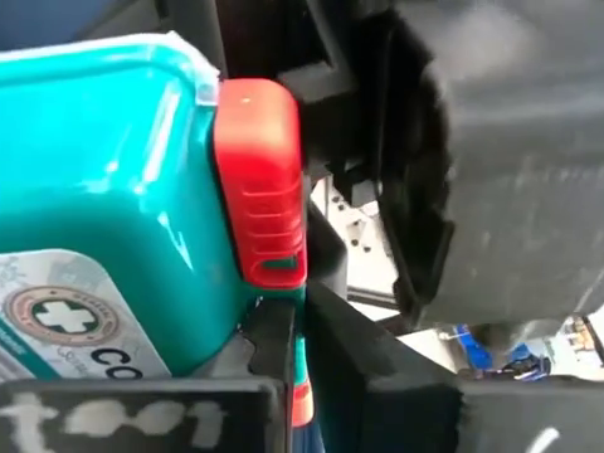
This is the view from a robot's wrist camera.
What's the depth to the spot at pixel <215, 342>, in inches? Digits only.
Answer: 3
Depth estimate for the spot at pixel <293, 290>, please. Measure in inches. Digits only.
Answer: 3
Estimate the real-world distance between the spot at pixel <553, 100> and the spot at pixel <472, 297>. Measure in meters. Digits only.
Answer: 0.04
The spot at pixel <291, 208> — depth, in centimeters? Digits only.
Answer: 7
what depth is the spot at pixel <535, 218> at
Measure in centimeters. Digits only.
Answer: 7
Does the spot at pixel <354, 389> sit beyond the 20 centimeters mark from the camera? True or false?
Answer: false
